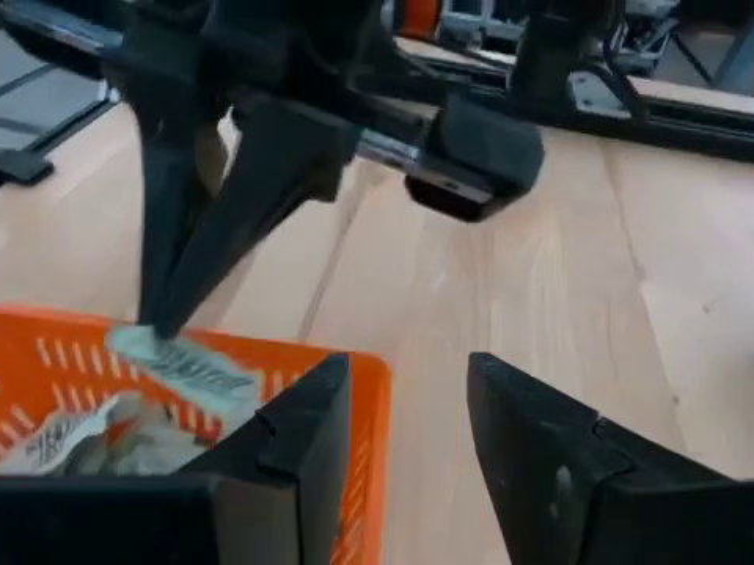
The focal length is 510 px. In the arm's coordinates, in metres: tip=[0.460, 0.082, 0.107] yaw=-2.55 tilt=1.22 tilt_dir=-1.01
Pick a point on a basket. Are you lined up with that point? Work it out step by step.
Basket: at (25, 366)
Where the gripper would land if lowered vertically: (378, 501)
Offset right in the picture ~ -0.134 m
Offset up in the picture ~ 0.059 m
Picture right, in the arm's axes = (cos(yaw), sin(yaw)) = (cos(-2.55), sin(-2.55)) = (-0.830, -0.558)
Picture up, in the arm's axes = (-sin(yaw), cos(yaw)) = (0.558, -0.830)
Move = offset right * picture right + offset up * picture up = -0.134 * (-0.830, -0.558) + 0.059 * (0.558, -0.830) = (0.144, 0.026) m
Goal = tip + move = (0.460, 0.082) + (0.144, 0.026) = (0.604, 0.108) m
Length of the move = sqrt(0.144**2 + 0.026**2) = 0.146 m
Lined up (within 0.02 m)? 0.146 >= 0.02, so no
